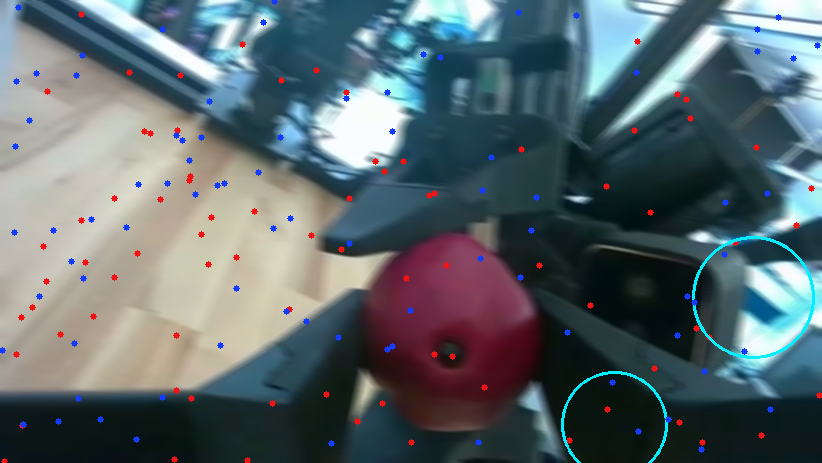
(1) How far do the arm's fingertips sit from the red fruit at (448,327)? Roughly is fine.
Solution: 2 cm.
